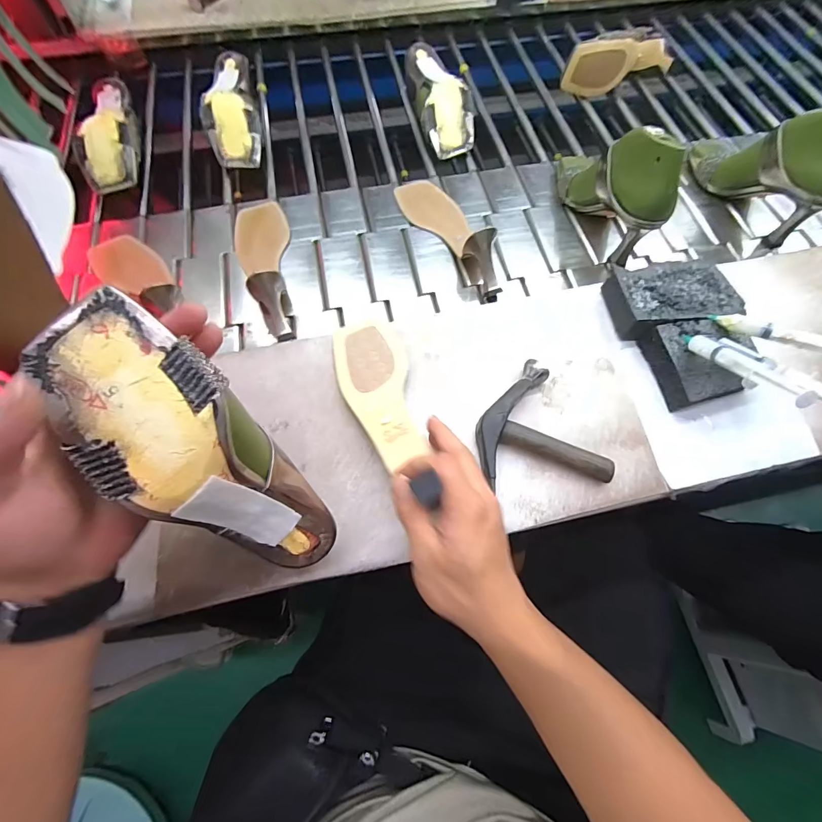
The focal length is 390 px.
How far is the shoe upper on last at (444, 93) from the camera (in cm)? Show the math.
Edges: (420, 41), (452, 159)
Real size ≈ 20.2 cm
Size in pixels = √((452 - 420)² + (159 - 41)²) = 122 px
Depth = focal length × real size / size in pixels = 390 × 20.2 / 122 = 64.6 cm
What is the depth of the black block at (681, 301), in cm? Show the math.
Edges: (608, 313), (730, 283)
Real size ≈ 14.2 cm
Size in pixels = √((730 - 608)² + (313 - 283)²) = 126 px
Depth = focal length × real size / size in pixels = 390 × 14.2 / 126 = 44.0 cm
